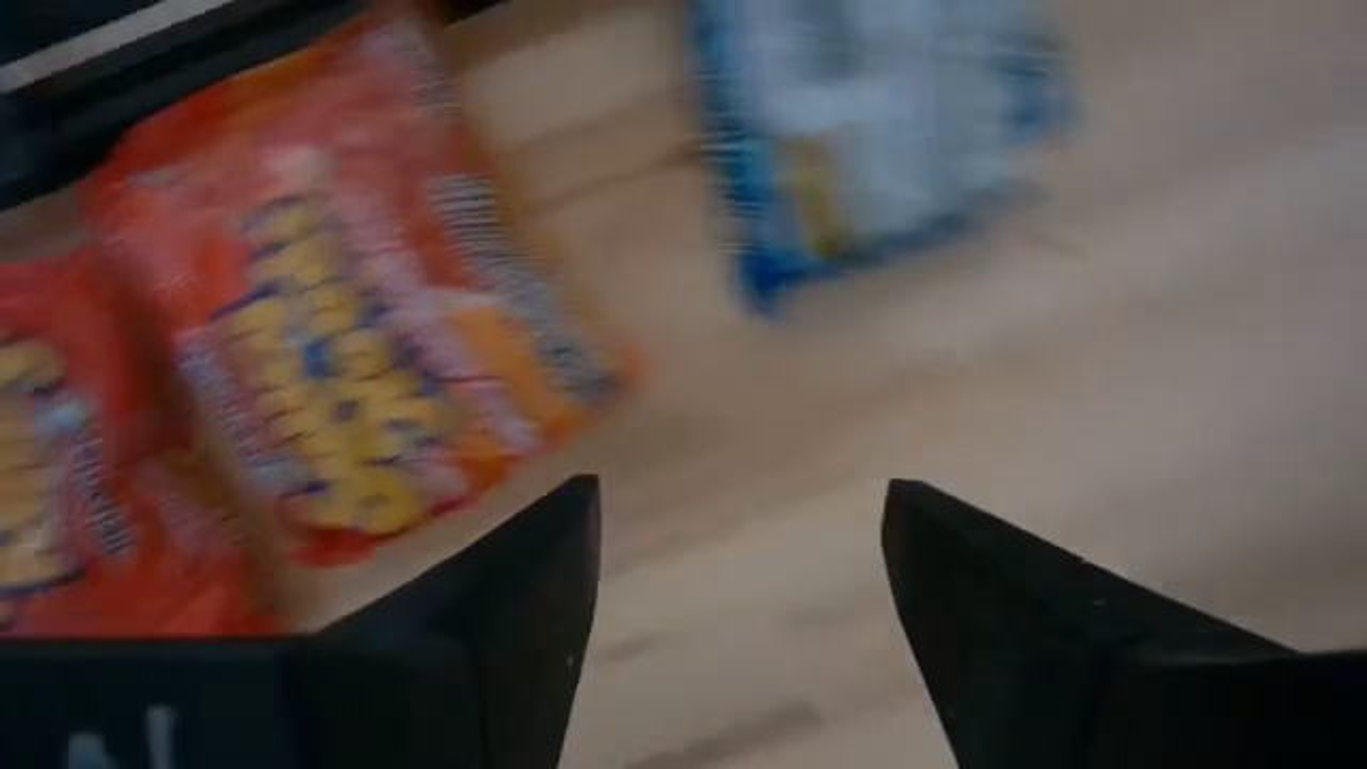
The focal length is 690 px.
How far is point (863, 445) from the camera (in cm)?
21.1
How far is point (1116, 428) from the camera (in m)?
0.211
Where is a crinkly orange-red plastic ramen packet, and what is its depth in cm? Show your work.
Location: (391, 349)
Endpoints: (225, 81), (483, 489)
Apparent size = sqrt((483 - 225)^2 + (489 - 81)^2) = 483 px
Physical size: about 12.6 cm
Distance from the camera = focal length * physical size / apparent size = 690 * 12.6 / 483 = 18.0 cm
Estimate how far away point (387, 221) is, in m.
0.166
